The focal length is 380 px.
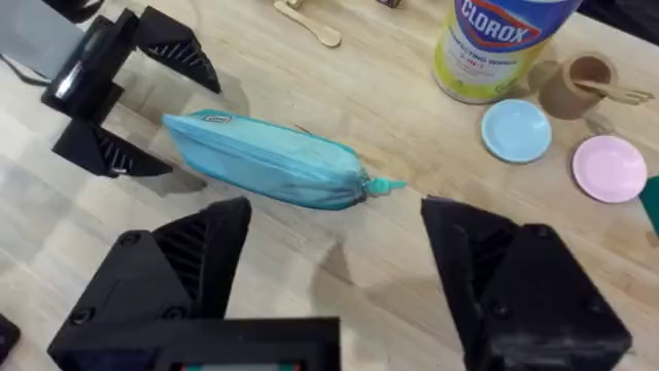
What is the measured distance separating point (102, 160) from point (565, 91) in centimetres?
49.2

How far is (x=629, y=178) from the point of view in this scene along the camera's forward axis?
42.7 cm

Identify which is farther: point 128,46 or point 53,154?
point 53,154

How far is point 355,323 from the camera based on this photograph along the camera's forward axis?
0.42 m

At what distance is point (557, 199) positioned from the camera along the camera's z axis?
43.7 cm

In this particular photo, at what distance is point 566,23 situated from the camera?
19.36 inches

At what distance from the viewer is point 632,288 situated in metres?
0.41

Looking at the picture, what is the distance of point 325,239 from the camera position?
44.5 cm

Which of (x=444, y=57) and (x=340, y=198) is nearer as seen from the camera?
(x=340, y=198)

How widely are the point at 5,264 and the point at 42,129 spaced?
17.8cm

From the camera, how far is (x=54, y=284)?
45.4 cm

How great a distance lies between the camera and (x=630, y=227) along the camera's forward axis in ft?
1.39

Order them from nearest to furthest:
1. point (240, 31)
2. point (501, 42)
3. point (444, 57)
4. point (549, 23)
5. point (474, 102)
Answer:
point (549, 23)
point (501, 42)
point (444, 57)
point (474, 102)
point (240, 31)

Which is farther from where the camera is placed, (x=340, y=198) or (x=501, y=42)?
(x=340, y=198)

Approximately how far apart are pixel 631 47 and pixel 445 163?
0.28m

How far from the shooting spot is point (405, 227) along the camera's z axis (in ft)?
1.45

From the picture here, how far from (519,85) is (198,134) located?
0.39 m

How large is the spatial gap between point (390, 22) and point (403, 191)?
234mm

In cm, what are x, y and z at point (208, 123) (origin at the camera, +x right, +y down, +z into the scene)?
(-13.9, -6.3, 41.7)

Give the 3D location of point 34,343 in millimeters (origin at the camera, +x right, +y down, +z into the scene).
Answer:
(-349, 191, 438)

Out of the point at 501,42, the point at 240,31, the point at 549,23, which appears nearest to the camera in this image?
the point at 549,23

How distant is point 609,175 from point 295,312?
392 mm

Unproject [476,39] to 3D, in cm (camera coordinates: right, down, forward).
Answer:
(13.6, -13.4, 36.0)
